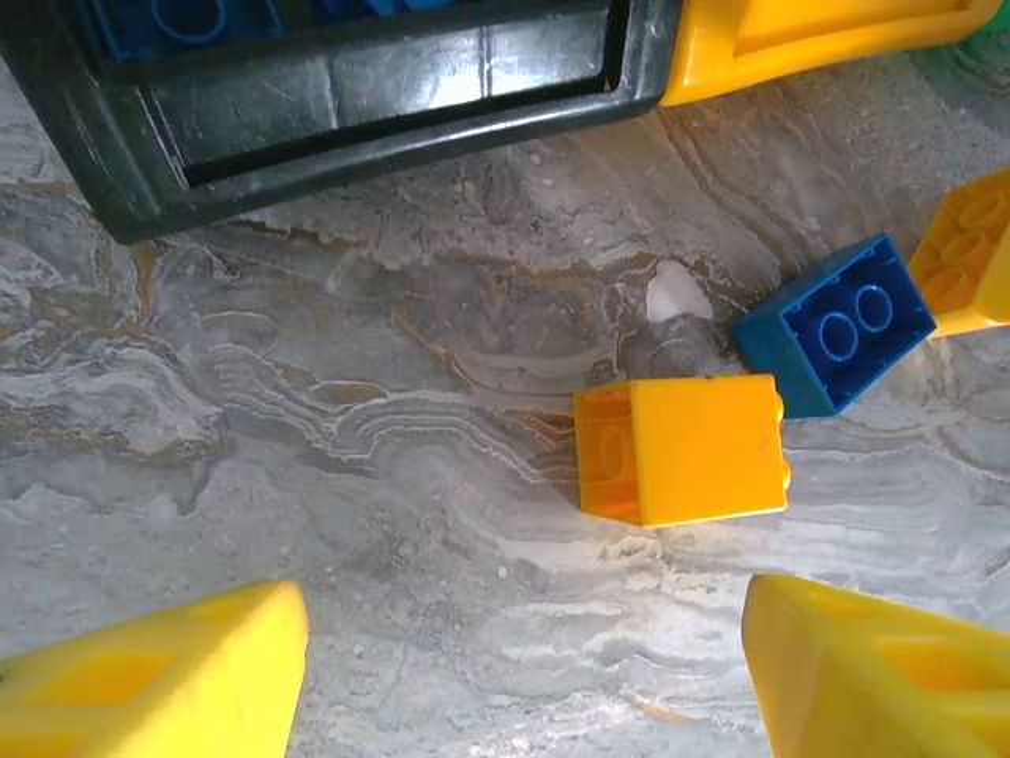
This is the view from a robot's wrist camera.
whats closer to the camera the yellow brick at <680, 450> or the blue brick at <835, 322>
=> The yellow brick
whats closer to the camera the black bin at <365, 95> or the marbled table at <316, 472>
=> The black bin
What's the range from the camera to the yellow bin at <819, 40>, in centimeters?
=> ~15.6cm
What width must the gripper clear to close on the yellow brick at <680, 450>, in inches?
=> ~1.2in
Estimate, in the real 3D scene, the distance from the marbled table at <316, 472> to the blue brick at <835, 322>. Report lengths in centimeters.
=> ~14.0cm
